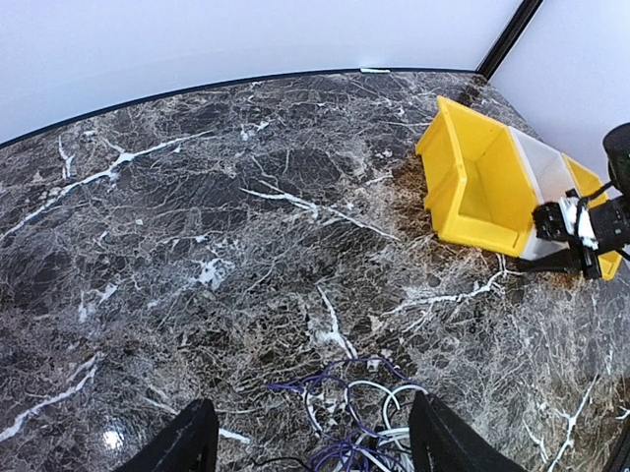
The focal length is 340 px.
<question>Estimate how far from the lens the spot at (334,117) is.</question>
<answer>0.420 m.</answer>
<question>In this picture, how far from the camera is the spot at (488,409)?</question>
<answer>0.272 m.</answer>
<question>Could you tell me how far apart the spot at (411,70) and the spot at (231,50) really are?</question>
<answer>0.363 m.</answer>
